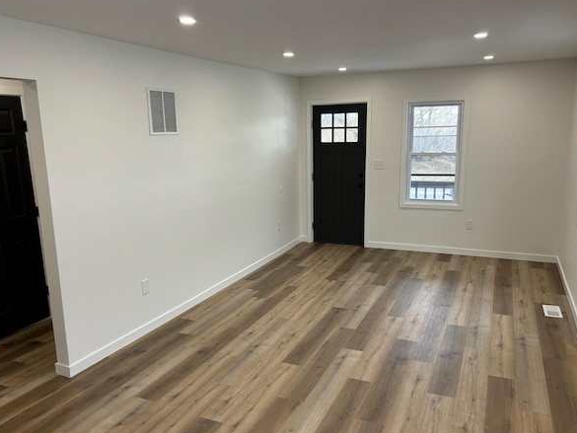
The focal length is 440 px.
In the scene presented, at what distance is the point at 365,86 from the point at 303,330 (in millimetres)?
3681

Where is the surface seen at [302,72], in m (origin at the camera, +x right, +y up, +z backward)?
(0.18, 1.86, -5.75)

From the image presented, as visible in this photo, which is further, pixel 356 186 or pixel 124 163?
pixel 356 186

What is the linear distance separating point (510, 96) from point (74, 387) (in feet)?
18.0

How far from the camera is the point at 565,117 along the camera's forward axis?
5208mm

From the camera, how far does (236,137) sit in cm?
495

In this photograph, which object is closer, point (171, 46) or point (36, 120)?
point (36, 120)

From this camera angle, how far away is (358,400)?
281cm

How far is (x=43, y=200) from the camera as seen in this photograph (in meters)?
2.96

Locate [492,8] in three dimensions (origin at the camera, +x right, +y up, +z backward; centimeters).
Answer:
(124, 127, -271)

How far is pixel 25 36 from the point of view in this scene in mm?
2755

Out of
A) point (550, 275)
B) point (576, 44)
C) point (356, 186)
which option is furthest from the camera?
point (356, 186)

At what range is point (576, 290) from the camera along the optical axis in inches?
156

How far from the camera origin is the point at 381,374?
10.2 ft

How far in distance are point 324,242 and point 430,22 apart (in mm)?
4197

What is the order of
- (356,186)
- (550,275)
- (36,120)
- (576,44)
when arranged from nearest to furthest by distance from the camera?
(36,120) → (576,44) → (550,275) → (356,186)

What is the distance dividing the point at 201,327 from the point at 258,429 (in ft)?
5.05

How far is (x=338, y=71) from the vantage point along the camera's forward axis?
5.75m

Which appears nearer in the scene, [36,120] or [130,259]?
[36,120]

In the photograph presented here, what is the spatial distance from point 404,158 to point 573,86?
2.06 meters

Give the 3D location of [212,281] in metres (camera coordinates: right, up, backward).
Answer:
(-0.81, -0.70, -4.72)

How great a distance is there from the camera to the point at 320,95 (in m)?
6.36

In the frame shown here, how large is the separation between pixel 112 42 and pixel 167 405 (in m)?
2.65
